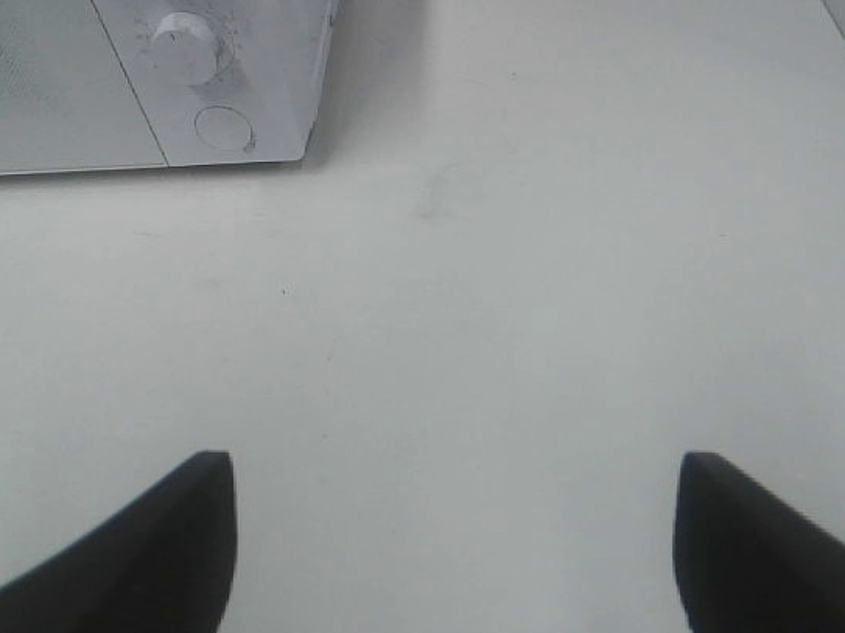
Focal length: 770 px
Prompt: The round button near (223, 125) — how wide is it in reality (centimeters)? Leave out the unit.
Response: 3.6

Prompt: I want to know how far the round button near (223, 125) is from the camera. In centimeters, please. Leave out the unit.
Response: 49.6

